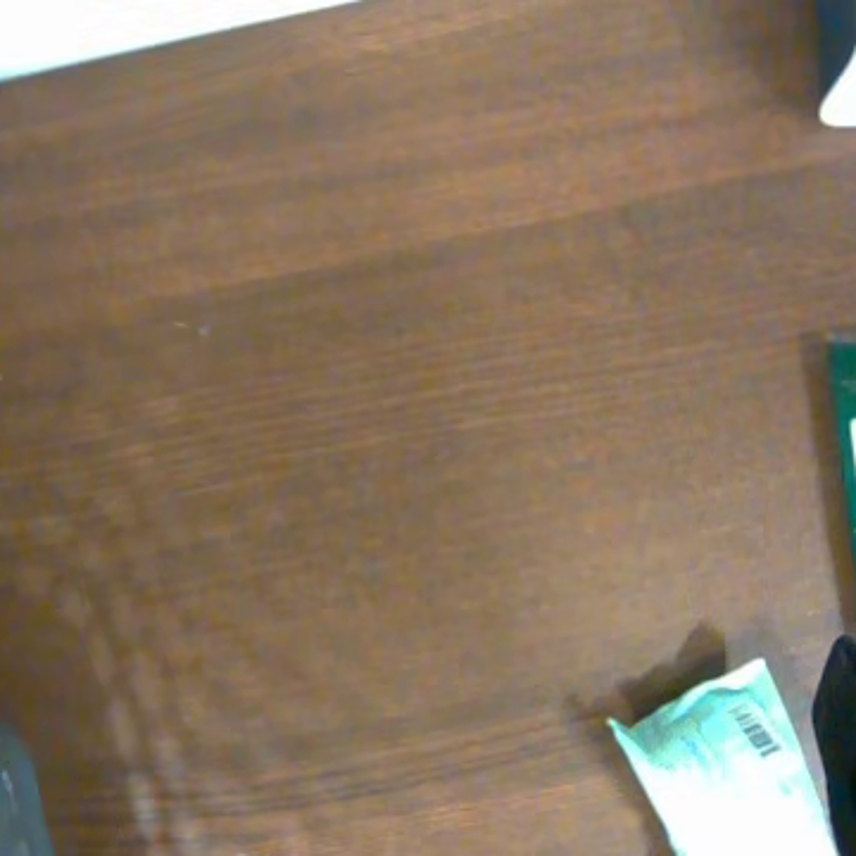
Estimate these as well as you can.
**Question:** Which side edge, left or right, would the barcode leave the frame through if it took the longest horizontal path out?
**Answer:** left

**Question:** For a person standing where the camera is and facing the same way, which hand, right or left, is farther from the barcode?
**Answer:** left

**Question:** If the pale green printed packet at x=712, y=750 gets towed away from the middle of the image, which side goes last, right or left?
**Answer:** left

